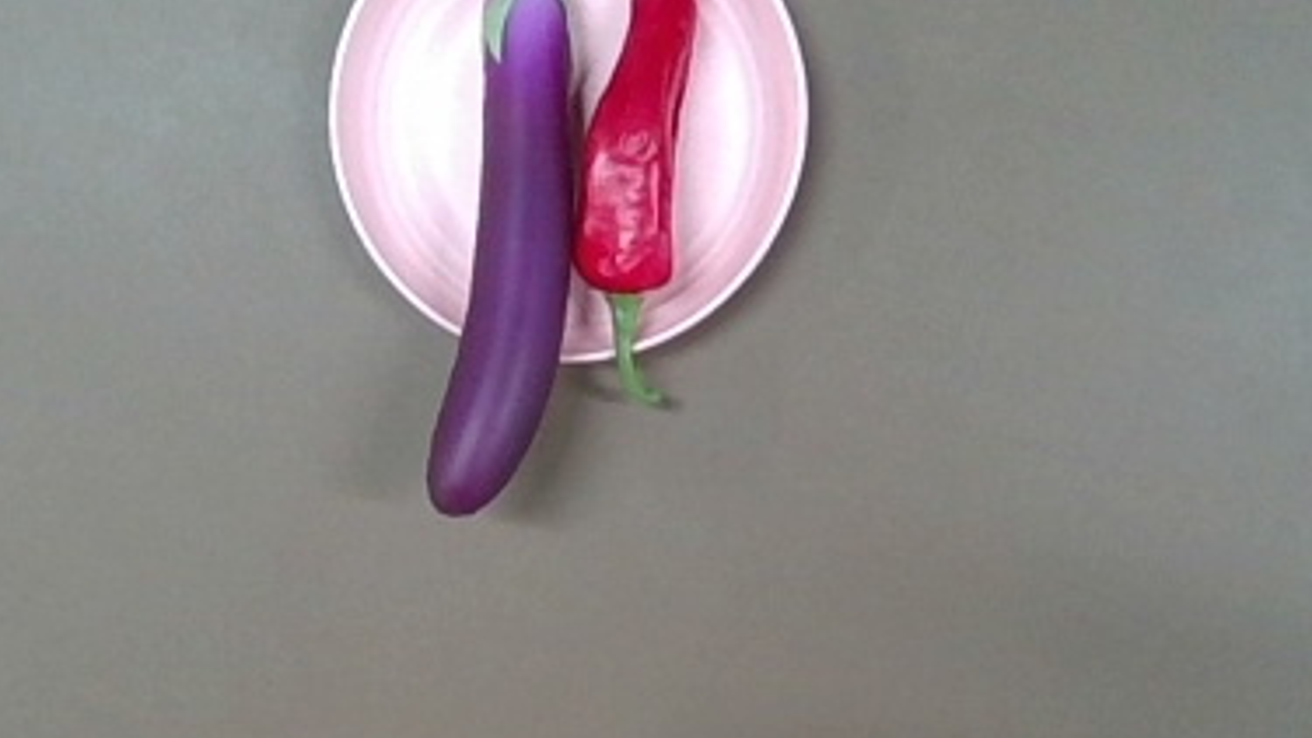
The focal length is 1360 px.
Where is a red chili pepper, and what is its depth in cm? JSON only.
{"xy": [624, 243], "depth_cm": 54.1}
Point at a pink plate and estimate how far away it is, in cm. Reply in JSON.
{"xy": [404, 75], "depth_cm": 57.6}
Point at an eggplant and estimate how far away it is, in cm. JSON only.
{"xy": [523, 250], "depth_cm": 53.4}
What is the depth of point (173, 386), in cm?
61.5
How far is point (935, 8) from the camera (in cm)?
56.5
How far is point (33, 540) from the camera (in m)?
0.632
